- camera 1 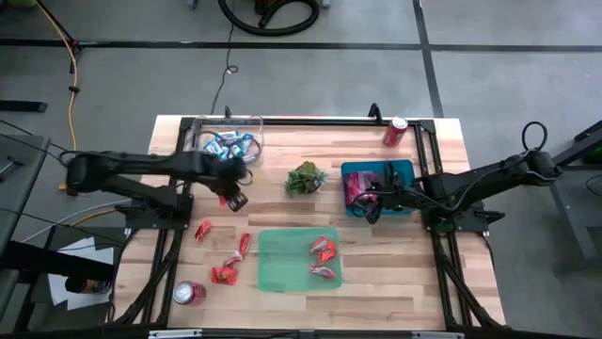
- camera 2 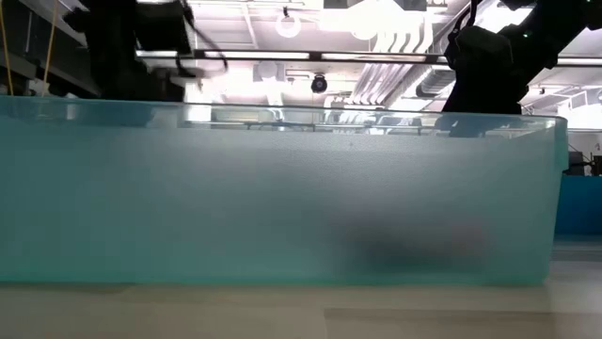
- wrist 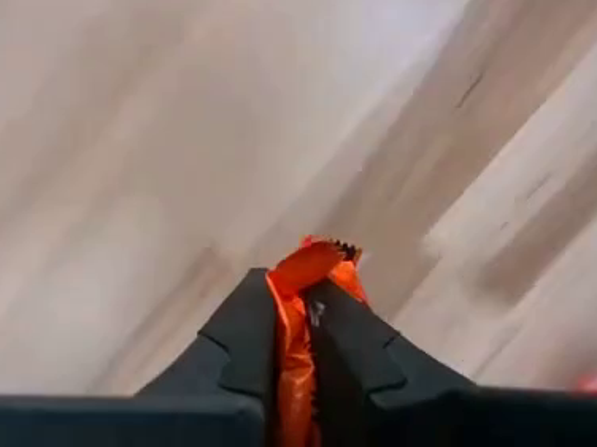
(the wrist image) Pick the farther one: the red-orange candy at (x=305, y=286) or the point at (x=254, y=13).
That would be the point at (x=254, y=13).
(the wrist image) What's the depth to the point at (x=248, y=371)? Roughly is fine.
I'd estimate 6cm.
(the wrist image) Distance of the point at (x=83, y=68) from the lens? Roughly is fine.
I'd estimate 15cm.
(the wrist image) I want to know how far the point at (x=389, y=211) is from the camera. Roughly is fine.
I'd estimate 18cm.
